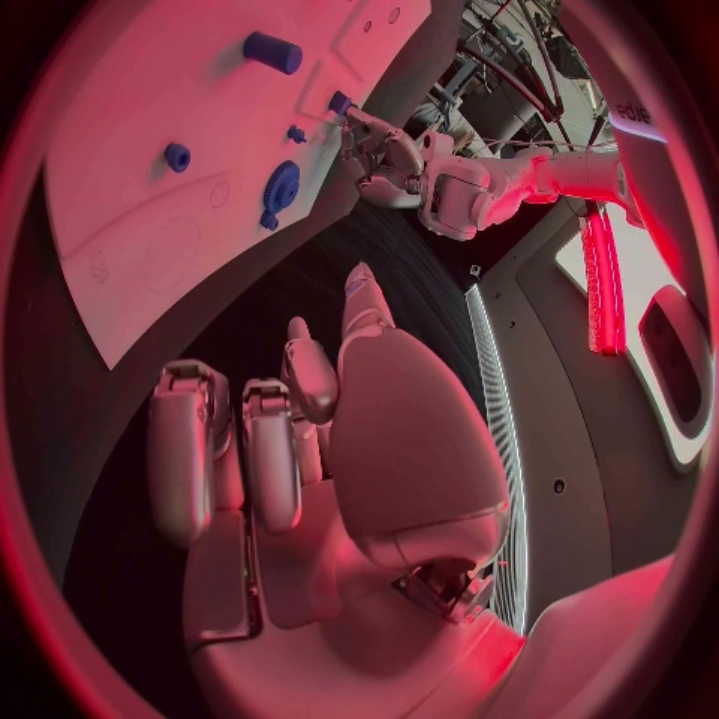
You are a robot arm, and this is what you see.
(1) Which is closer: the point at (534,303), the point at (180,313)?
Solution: The point at (180,313)
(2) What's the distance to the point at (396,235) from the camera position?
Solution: 1.71 m
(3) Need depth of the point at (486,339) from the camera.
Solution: 1.92 m
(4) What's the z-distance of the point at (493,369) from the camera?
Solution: 1.67 m
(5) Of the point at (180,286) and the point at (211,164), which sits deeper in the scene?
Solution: The point at (180,286)
